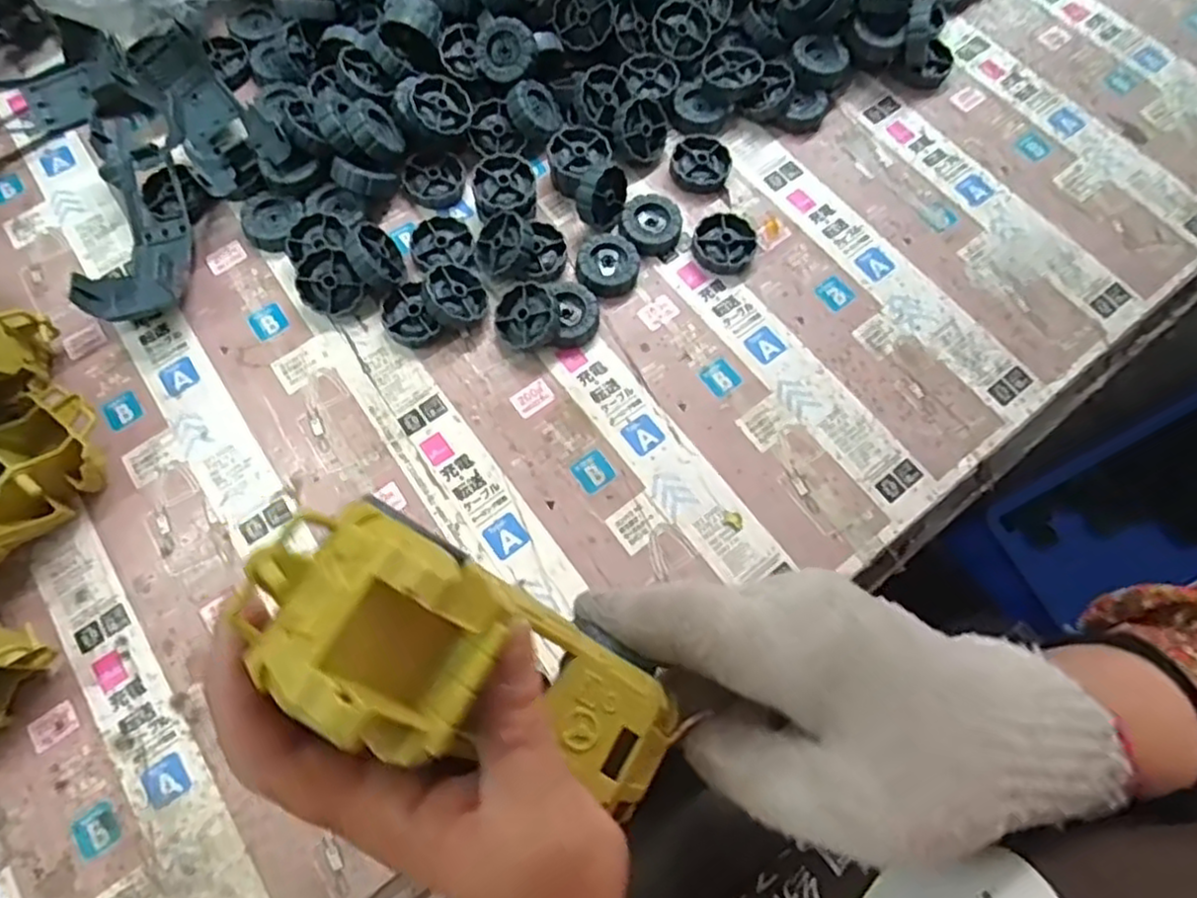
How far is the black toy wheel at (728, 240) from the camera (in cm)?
43.2
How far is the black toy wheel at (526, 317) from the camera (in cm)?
40.4
